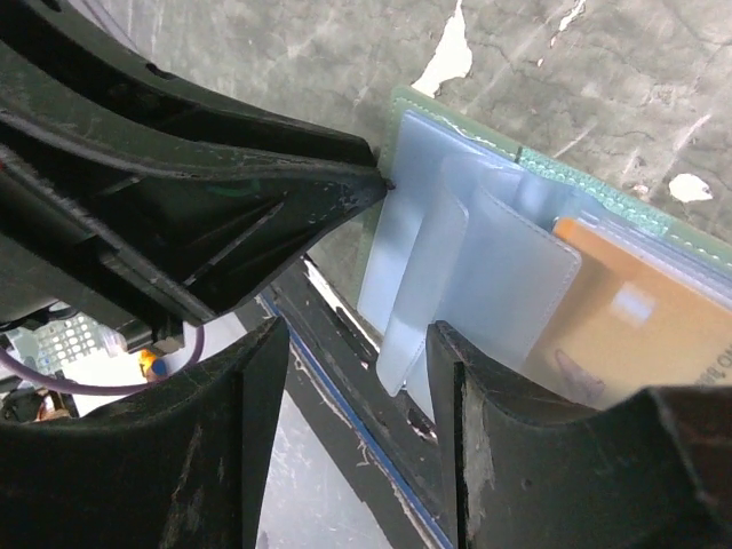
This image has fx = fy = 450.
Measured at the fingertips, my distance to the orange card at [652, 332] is 82 millimeters.
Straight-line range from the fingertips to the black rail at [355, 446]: 139 millimeters.
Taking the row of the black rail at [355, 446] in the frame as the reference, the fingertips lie above it.
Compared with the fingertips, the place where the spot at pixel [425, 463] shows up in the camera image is lower.
